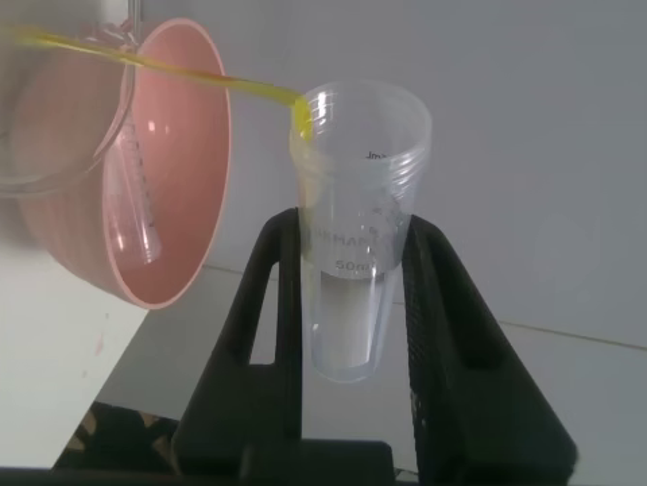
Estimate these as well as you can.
hey which is further back, the funnel located at <162, 174> or the surface at <582, 420> The surface at <582, 420> is the farther one.
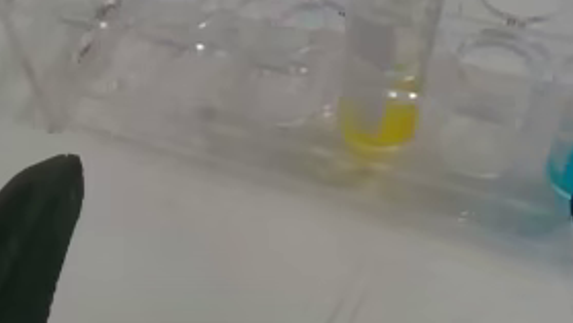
hey which is further back, the surface at <432, 208> or the surface at <58, 40> The surface at <58, 40> is the farther one.
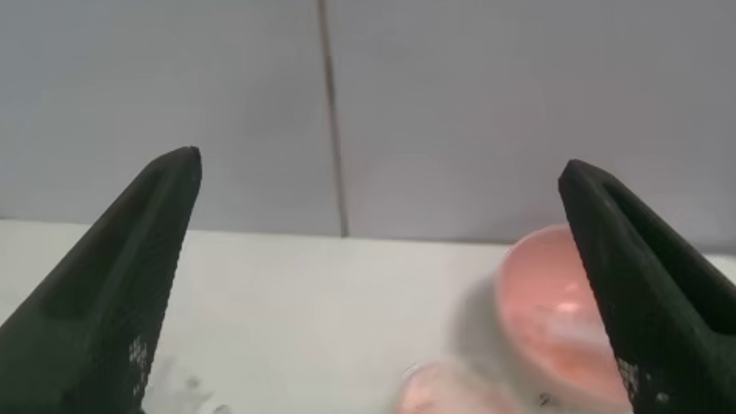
hey which is further back, the surface at <732, 115> or the surface at <196, 298> The surface at <196, 298> is the farther one.
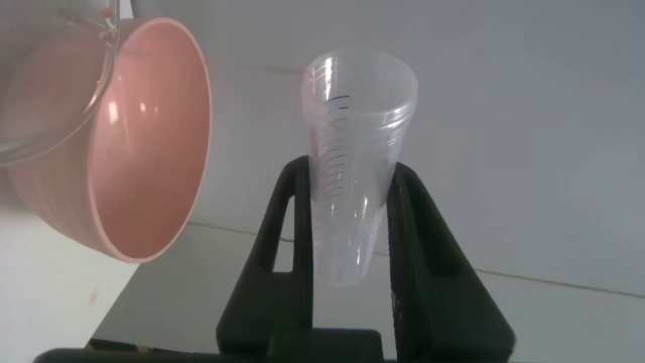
hey which is further back, the pink bowl located at <141, 151> or the surface at <249, 127> The surface at <249, 127> is the farther one.
